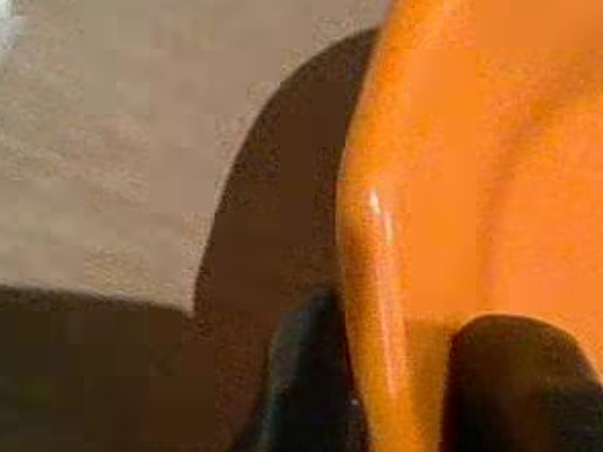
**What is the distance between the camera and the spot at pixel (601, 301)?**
12.7 centimeters

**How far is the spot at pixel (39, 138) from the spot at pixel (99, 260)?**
2.5 centimeters

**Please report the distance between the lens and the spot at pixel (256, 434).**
6.9 centimeters

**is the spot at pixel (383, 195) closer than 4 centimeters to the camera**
no

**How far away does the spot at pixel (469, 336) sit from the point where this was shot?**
8.4 centimeters

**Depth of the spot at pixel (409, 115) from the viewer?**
7.9 centimeters

